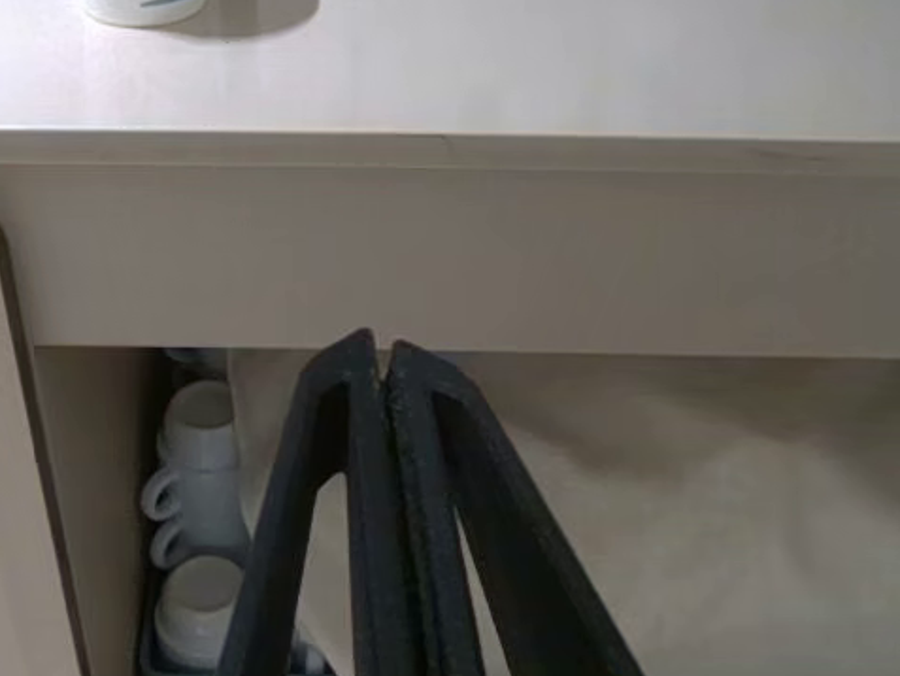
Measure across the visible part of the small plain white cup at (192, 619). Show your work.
Actual span ≈ 7.4 cm
Edges: (180, 666), (208, 558)
Span in pixels = sqrt((208 - 180)^2 + (666 - 558)^2) = 112 px
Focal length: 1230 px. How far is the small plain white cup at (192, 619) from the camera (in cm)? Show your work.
Depth = focal length * actual span / span in pixels = 1230 * 7.4 / 112 = 81.3 cm
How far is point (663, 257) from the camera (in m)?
0.47
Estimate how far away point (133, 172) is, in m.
0.46
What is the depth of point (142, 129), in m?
0.44
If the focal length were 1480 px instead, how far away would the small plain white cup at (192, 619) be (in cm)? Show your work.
Depth = focal length * actual span / span in pixels = 1480 * 7.4 / 112 = 97.8 cm
